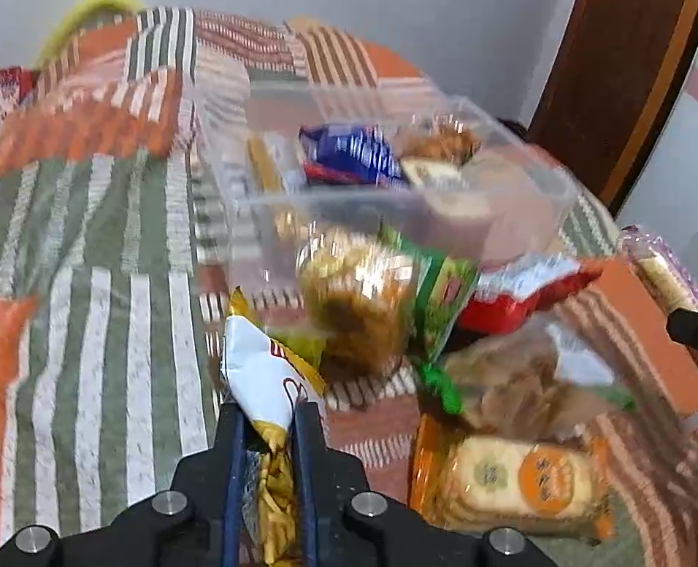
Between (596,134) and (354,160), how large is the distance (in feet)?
6.843

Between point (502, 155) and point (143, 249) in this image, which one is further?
point (502, 155)

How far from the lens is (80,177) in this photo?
28.4 centimetres

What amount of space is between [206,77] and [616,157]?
6.351 ft

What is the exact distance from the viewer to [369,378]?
23.1 centimetres

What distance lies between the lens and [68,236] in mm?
252

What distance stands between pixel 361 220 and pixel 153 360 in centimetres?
13.1

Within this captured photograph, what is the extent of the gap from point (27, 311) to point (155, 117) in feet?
1.052

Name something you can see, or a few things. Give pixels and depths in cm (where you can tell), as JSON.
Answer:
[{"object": "yellow-and-white chip bag", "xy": [265, 387], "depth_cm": 11.6}, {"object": "blue packet", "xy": [349, 153], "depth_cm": 29.2}, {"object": "clear plastic bin", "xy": [520, 197]}, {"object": "green packet", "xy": [444, 299], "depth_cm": 22.4}, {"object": "red packet", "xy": [520, 295], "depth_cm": 22.2}]

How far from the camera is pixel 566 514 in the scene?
0.160 meters

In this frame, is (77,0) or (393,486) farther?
(77,0)

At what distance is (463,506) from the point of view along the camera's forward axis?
160mm

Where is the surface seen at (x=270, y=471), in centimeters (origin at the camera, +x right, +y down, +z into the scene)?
(-1.8, 4.6, 10.2)

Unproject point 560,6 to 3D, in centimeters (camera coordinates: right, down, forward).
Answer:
(117.5, -143.8, 184.1)

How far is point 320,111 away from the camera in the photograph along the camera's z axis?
34.9cm

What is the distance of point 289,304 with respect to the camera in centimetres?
25.7

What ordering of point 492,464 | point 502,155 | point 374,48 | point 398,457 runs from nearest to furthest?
1. point 492,464
2. point 398,457
3. point 502,155
4. point 374,48

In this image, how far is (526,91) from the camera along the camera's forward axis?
223.5cm
